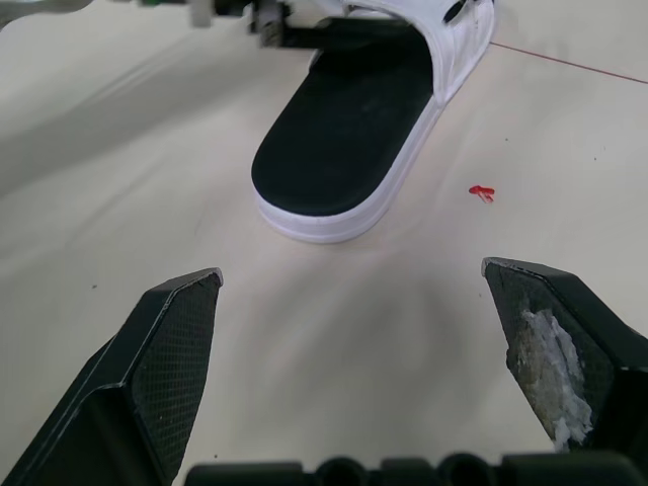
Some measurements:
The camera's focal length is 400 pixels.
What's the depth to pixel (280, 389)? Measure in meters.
0.163 meters

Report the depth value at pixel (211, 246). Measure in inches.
8.5 inches

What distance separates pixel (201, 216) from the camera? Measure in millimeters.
229 millimeters

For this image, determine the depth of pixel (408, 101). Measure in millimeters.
223 millimeters

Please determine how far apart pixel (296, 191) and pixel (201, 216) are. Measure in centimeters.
6.2 centimeters

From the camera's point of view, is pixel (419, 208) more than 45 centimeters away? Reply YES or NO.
NO

